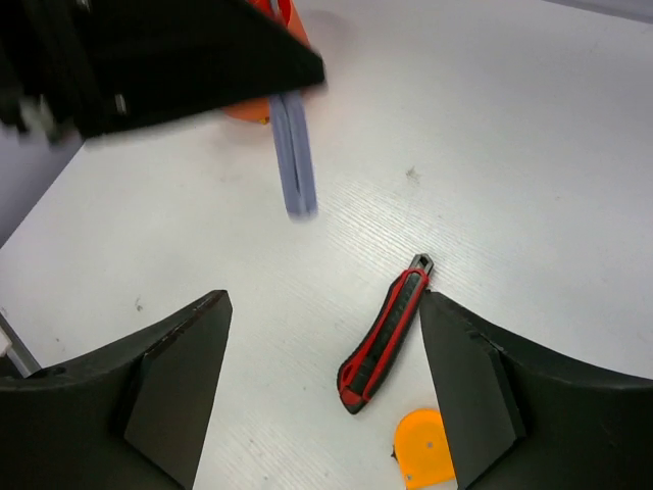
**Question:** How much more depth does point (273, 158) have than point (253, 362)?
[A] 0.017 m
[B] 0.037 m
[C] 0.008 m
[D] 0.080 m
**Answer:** D

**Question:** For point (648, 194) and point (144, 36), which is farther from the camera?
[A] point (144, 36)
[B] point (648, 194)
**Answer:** B

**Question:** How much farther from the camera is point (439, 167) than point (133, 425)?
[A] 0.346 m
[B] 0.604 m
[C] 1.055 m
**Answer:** A

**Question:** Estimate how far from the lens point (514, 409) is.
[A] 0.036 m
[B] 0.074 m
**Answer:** B

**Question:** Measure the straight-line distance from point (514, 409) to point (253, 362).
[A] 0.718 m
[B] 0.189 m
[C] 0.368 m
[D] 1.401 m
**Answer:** C

